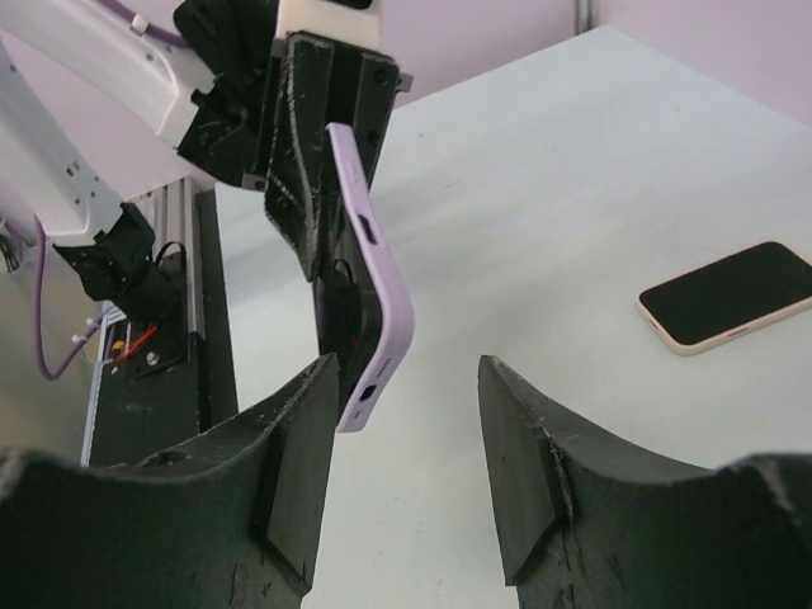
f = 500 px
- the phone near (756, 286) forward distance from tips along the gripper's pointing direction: 20.6 centimeters.
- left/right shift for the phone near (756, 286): Right: 30.5 centimeters.
